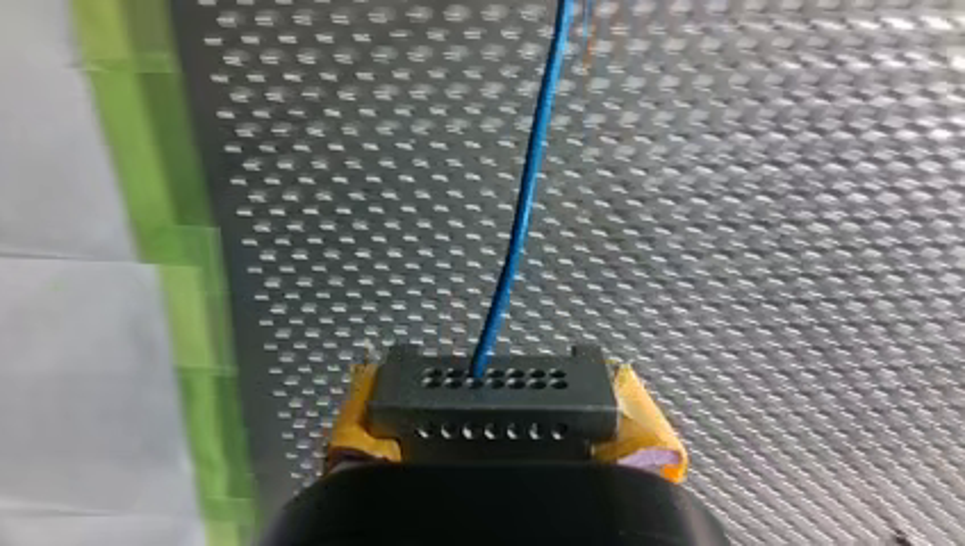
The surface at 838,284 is 0.0 inches above the work surface.
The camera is 15.3 inches above the work surface.
